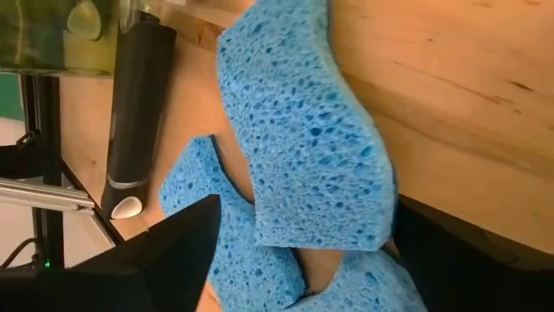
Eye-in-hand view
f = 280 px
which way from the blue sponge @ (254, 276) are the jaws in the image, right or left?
right

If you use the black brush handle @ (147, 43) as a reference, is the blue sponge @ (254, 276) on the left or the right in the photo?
right

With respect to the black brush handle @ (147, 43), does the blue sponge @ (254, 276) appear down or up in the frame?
down

